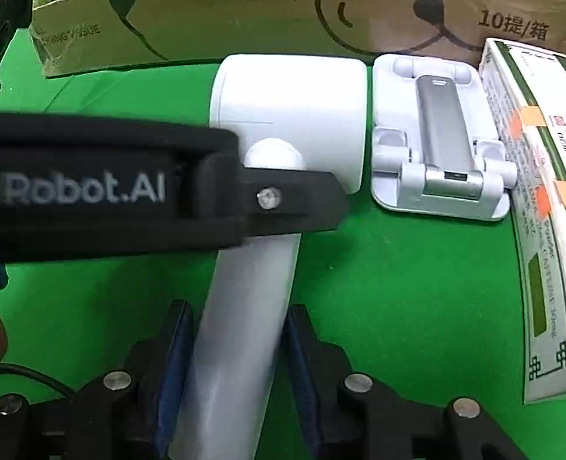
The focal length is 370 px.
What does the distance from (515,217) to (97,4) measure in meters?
0.26

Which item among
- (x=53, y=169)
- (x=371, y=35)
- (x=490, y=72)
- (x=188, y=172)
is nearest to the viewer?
(x=53, y=169)

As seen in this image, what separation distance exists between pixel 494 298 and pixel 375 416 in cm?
8.5

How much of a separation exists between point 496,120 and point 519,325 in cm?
9.9

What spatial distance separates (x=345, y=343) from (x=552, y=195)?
92 mm

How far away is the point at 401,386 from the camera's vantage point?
4.46 inches

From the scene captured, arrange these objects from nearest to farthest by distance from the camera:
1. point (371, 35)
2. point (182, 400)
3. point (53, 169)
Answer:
point (53, 169), point (182, 400), point (371, 35)

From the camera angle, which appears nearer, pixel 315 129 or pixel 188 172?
pixel 188 172

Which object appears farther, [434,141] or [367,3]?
[367,3]

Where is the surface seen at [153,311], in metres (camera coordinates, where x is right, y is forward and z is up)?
(-0.051, 0.138, -0.033)

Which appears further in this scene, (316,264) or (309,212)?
(316,264)

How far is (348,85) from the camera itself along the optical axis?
10.8 cm

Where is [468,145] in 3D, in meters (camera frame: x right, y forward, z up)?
(0.078, 0.136, 0.034)

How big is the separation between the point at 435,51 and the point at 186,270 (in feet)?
0.58

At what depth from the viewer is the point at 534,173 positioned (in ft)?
0.38

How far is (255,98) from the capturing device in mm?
111

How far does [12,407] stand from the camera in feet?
0.19

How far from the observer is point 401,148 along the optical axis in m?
0.14

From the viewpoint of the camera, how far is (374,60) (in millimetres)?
194

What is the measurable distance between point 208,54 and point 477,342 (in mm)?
216

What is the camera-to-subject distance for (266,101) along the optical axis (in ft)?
0.36

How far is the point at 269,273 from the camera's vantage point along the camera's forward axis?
0.10 m

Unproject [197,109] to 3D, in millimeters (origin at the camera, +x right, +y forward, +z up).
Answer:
(-48, 197, 69)
